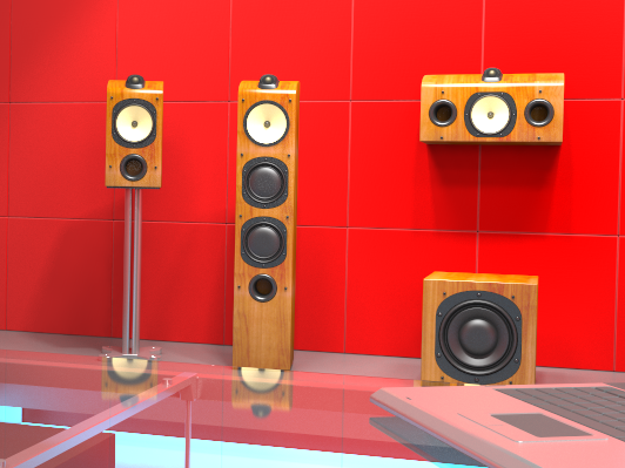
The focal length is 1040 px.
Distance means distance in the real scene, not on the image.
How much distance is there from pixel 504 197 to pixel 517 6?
0.72 metres

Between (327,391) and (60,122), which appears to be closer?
(327,391)

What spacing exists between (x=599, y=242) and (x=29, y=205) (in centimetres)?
233

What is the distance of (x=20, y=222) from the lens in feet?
14.6

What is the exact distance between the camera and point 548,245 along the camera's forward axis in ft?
13.1

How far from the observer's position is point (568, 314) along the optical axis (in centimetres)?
398

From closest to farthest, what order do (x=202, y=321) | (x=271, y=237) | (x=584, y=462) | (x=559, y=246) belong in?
(x=584, y=462) < (x=271, y=237) < (x=559, y=246) < (x=202, y=321)

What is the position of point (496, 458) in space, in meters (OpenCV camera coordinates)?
(0.13, 0.15, 0.74)

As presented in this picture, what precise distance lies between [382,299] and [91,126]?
1426mm

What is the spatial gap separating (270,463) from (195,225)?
3560 mm

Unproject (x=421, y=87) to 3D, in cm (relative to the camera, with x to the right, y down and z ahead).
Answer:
(42, -57, 406)

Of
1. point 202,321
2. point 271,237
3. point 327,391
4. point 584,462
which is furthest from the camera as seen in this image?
point 202,321

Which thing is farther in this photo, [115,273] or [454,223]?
[115,273]

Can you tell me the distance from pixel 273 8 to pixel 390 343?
4.63ft

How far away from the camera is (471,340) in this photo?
11.3 feet

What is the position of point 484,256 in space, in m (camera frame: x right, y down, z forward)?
(0.65, 0.08, 4.04)

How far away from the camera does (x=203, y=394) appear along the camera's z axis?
0.99m

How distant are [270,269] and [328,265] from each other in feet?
1.82

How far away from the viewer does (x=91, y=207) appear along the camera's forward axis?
14.3 ft

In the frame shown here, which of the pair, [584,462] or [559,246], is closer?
[584,462]

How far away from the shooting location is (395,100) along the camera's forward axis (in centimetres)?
409

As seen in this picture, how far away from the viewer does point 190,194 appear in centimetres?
428

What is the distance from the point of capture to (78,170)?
438cm
